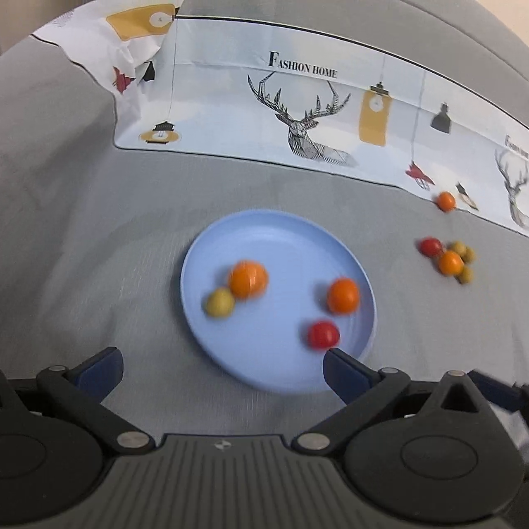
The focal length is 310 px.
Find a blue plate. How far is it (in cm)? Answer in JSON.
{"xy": [258, 344], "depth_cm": 27.1}
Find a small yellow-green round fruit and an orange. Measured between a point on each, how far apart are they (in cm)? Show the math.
Small yellow-green round fruit: pixel (218, 305), depth ≈ 26.8 cm
Orange: pixel (342, 293), depth ≈ 28.4 cm
Gap across the image ≈ 12.0 cm
Depth gap = 28.4 − 26.8 = 1.6 cm
Straight-line distance = √(gap across the image² + depth gap²) = √(12.0² + 1.6²) = 12.1 cm
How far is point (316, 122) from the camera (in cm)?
49.7
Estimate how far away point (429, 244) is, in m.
0.368
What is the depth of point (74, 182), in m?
0.290
